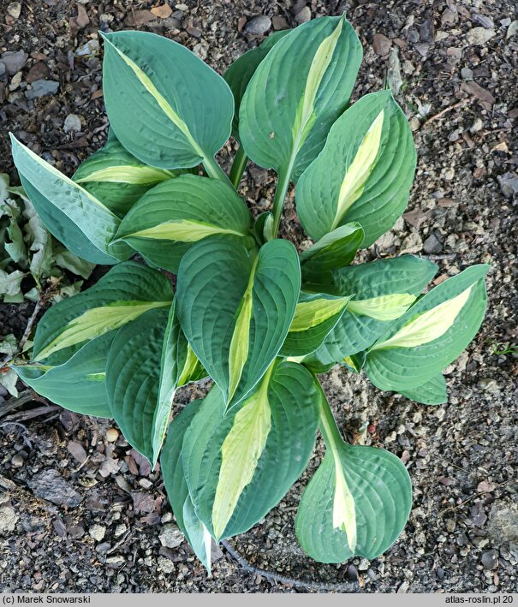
How far into the scene is the green foliage clump, counting from the camera, in cm?
63.6 cm
Compute the depth difference, the dry twig at (286, 579) minus the hosta leaf at (249, 449). Report lengths in cm.
14.8 cm
How far into the scene is the gray stone at (54, 489), counting from the camera, in cm?
80.0 cm
Compute the depth of the leaf petiole at (238, 167) in camera coordinates. Report lengths in cm.
74.0 cm
For this image, determine the depth of the point at (490, 109). Report lengths in cm.
79.4 cm
